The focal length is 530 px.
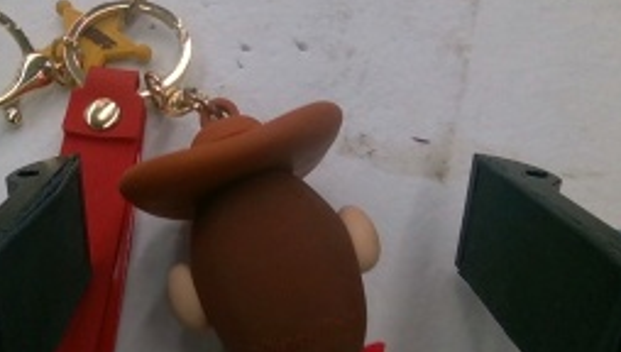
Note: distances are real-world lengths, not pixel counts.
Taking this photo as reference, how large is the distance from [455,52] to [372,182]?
45 mm

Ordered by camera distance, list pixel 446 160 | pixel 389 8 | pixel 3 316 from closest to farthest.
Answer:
pixel 3 316, pixel 446 160, pixel 389 8

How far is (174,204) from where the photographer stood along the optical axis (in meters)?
0.09

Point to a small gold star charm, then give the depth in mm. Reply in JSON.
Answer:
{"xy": [89, 28], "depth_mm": 125}

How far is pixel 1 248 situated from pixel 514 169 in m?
0.07

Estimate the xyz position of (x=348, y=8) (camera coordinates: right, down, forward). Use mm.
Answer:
(9, -44, 143)

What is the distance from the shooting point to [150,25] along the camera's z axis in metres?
0.13

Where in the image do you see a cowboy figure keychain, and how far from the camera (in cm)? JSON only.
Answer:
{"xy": [277, 265], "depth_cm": 7.9}

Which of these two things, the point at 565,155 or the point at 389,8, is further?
the point at 389,8

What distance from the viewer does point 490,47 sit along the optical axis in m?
0.14

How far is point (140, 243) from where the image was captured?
0.10m

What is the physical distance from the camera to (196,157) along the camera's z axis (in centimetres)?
8.1

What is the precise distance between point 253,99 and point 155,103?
23 millimetres

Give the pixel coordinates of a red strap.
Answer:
(84,316)

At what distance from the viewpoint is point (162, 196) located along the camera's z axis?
0.08 metres

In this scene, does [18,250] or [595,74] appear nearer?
[18,250]

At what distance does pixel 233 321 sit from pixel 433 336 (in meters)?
0.04

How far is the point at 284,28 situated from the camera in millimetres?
137

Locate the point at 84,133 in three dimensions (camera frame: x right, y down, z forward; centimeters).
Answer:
(-4.7, -0.9, 10.6)

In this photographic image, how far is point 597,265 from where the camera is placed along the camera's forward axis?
6.7 centimetres
